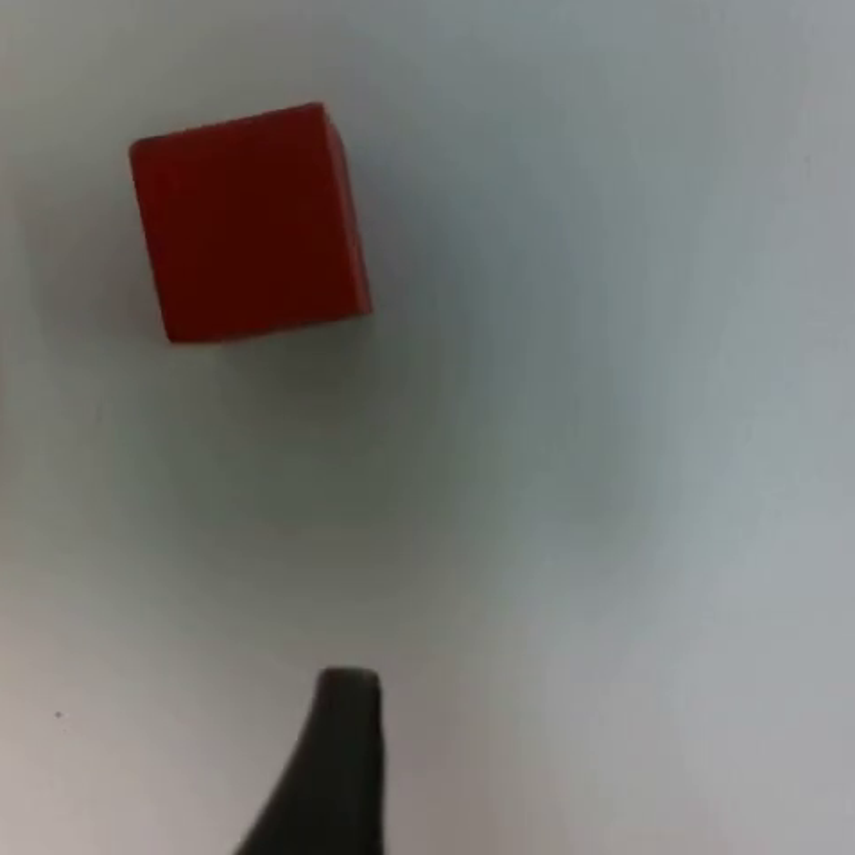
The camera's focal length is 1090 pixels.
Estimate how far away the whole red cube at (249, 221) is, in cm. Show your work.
Physical size ≈ 5.1 cm
Edge pixels: (230, 122), (271, 329)
Size in the image = sqrt((271 - 230)^2 + (329 - 122)^2) = 211 px
Distance from the camera = focal length * physical size / size in the image = 1090 * 5.1 / 211 = 26.3 cm
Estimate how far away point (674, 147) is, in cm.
29.8
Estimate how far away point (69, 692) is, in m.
0.337
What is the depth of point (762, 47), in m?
0.293
